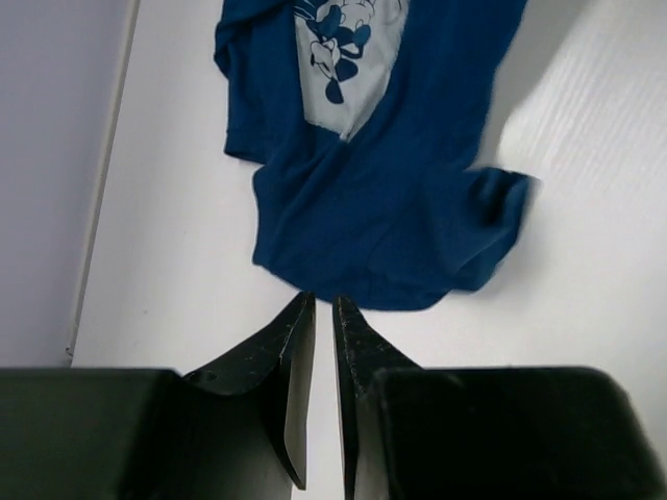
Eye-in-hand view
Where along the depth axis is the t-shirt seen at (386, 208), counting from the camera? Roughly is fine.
Around 15 in.
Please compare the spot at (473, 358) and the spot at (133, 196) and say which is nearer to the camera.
The spot at (473, 358) is closer.
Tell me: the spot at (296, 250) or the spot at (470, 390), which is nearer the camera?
The spot at (470, 390).
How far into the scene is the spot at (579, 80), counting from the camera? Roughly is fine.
The spot at (579, 80) sits about 12 in away.
